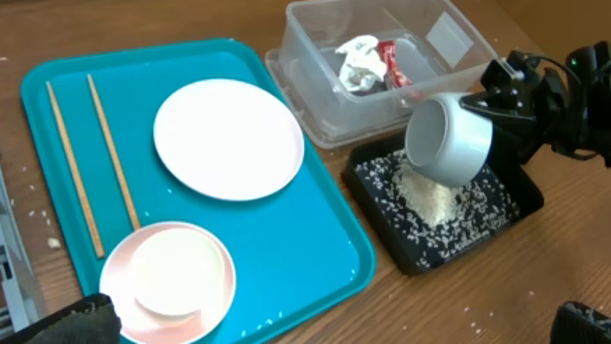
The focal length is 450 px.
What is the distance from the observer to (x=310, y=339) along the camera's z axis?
1.598ft

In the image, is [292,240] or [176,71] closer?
[292,240]

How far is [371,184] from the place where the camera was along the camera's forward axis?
0.618 m

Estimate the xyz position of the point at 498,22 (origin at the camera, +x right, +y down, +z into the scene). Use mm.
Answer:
(429, -331, 967)

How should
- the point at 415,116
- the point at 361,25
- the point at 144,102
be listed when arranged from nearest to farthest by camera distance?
1. the point at 415,116
2. the point at 144,102
3. the point at 361,25

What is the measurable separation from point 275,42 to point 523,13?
1.965 ft

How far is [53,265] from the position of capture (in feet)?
1.508

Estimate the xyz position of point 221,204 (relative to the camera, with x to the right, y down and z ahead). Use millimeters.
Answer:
(-98, 37, 542)

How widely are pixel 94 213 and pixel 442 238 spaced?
1.393 feet

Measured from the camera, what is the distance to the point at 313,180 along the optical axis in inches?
23.52

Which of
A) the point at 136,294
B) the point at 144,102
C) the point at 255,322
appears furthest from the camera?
the point at 144,102

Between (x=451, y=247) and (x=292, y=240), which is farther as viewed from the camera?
(x=451, y=247)

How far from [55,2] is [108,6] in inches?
2.61

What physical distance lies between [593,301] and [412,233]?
29.0 cm

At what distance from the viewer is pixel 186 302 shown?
0.434m

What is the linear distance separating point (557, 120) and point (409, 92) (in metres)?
0.193

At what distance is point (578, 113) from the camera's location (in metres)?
0.482

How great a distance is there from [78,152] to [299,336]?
319 mm

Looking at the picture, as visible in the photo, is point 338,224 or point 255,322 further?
point 338,224

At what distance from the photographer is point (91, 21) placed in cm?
64.1

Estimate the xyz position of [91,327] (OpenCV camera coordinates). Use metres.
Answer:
(-0.040, 0.030, 0.089)

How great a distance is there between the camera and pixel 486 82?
561 mm

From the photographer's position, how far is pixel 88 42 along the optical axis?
2.035 ft
